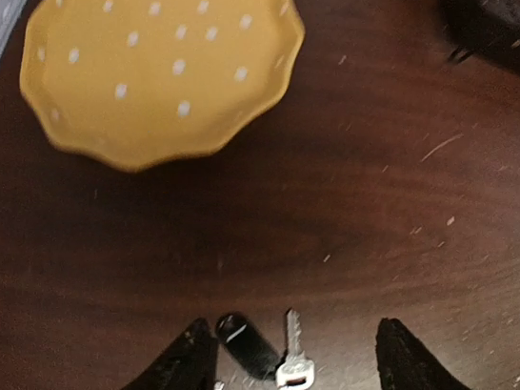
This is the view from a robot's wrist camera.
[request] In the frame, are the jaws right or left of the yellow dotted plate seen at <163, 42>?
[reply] Right
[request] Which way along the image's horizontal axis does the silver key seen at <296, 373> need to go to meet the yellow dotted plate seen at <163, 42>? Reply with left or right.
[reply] Left
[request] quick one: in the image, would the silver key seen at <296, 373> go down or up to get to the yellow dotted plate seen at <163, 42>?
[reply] Up
